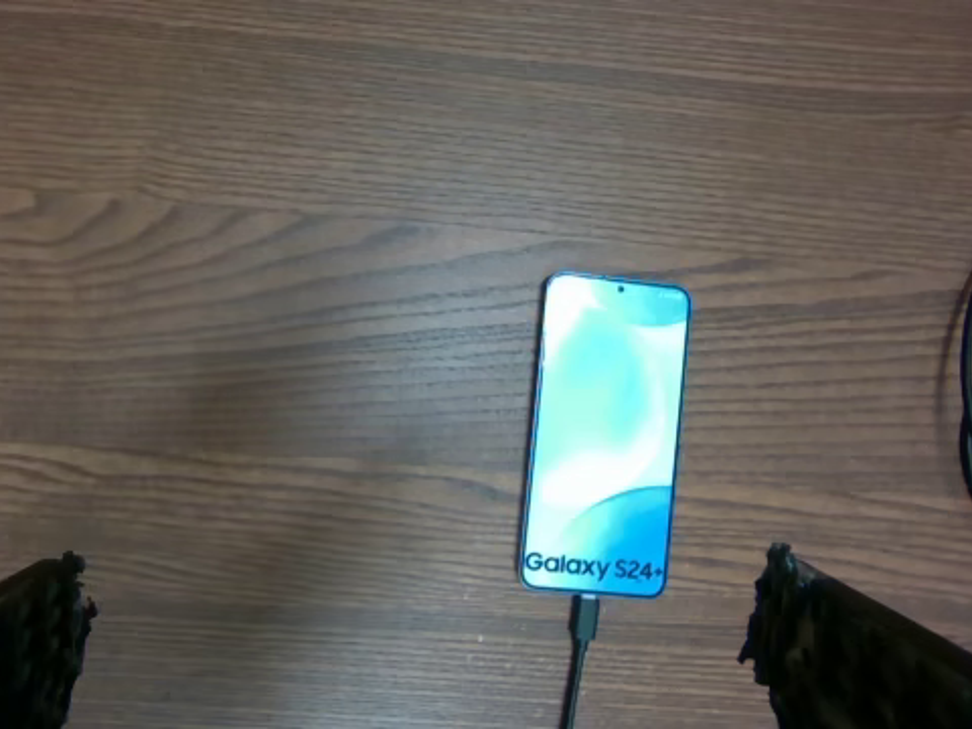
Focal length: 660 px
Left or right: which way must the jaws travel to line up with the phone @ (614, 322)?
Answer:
right
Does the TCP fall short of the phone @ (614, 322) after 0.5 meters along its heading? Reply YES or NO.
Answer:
NO
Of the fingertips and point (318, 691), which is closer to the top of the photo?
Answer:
the fingertips
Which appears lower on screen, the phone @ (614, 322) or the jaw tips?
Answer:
the jaw tips
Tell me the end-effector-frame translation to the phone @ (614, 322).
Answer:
0.108 meters to the right, 0.053 meters down and 0.235 meters forward
